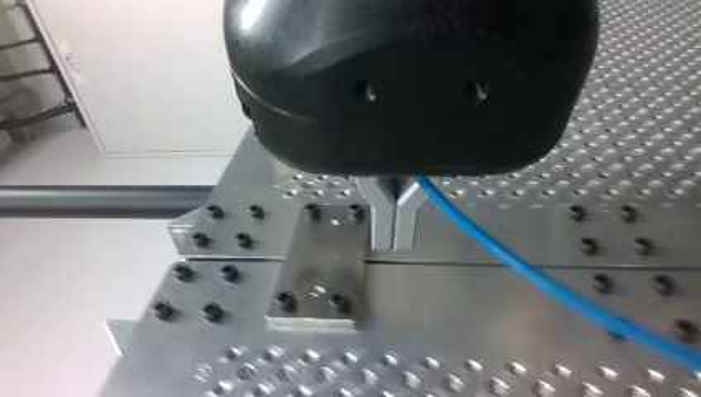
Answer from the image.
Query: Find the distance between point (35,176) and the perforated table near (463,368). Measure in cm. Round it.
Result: 190
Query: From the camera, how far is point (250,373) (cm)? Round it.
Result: 25
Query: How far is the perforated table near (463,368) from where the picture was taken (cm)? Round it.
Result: 24
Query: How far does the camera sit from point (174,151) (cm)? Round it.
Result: 174
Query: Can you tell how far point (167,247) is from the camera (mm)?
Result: 1379
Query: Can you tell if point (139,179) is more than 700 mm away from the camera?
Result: Yes.
